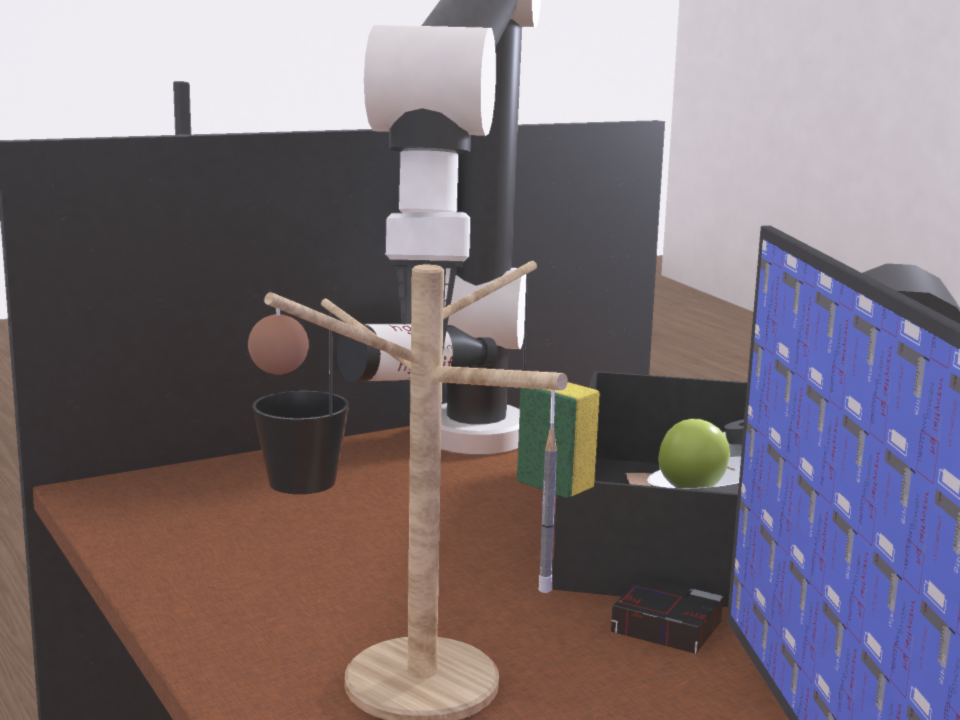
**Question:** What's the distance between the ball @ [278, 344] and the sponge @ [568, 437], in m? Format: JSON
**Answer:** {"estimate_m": 0.319}

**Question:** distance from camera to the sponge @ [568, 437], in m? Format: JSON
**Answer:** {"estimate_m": 1.116}

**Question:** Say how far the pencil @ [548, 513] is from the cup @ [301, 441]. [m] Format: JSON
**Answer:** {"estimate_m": 0.266}

